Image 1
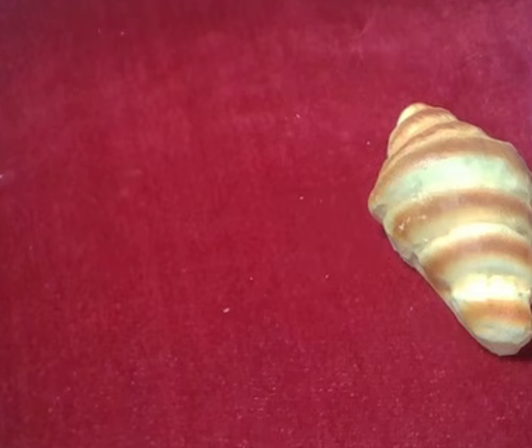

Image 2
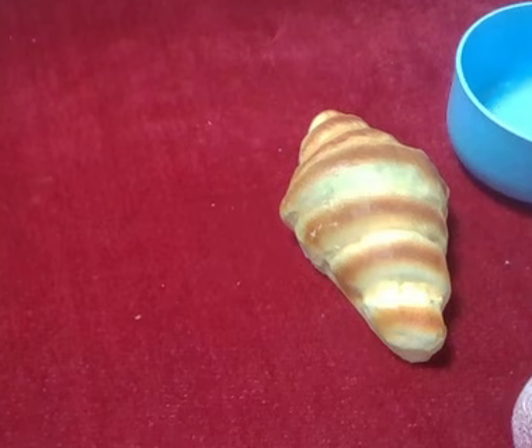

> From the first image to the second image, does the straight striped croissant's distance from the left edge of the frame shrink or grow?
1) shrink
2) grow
1) shrink
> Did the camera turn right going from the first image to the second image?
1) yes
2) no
1) yes
